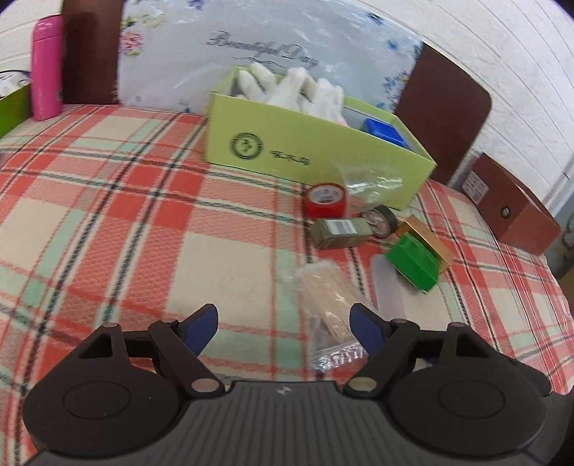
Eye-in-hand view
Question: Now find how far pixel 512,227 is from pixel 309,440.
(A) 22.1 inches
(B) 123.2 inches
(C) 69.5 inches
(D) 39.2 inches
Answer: A

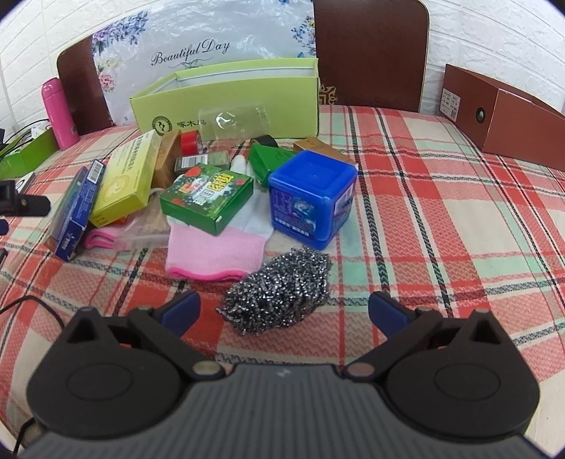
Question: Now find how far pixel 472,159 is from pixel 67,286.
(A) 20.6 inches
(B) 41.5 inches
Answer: A

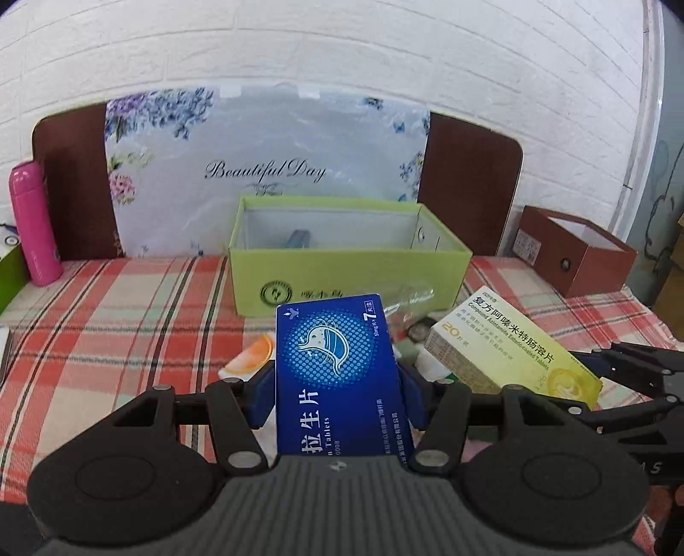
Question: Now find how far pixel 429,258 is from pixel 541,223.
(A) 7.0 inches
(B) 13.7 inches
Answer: B

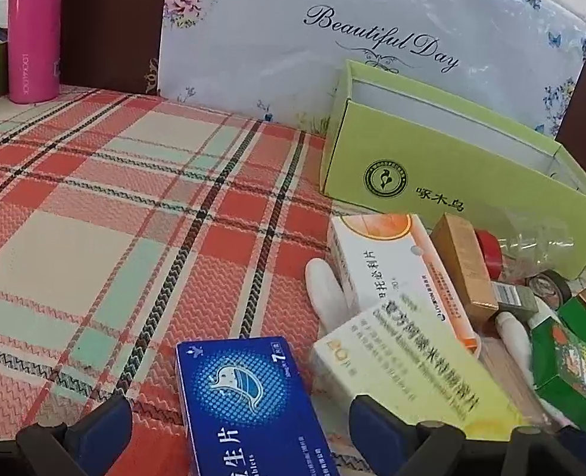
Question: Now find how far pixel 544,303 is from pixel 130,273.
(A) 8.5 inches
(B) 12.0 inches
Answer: B

